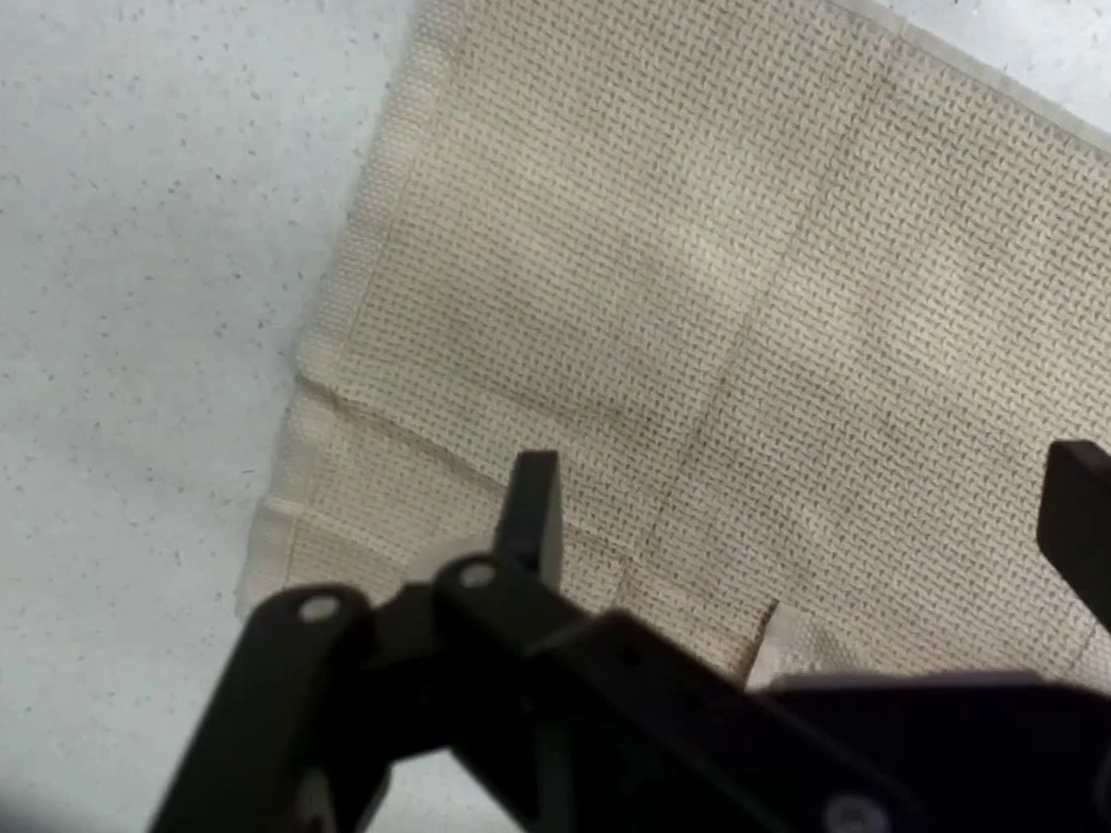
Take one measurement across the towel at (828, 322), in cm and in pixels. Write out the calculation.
True size ≈ 23.4 cm
Edge pixels: (788, 611), (874, 6)
Apparent size = √((874 - 788)² + (611 - 6)²) = 611 px
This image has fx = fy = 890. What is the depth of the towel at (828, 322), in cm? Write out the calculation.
Distance from the camera = focal length · true size / apparent size = 890 · 23.4 / 611 = 34.1 cm
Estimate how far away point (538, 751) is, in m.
0.10
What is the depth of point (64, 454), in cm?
39.3
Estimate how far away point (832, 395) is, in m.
0.34
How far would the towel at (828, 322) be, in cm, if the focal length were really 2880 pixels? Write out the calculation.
Distance from the camera = focal length · true size / apparent size = 2880 · 23.4 / 611 = 110.3 cm
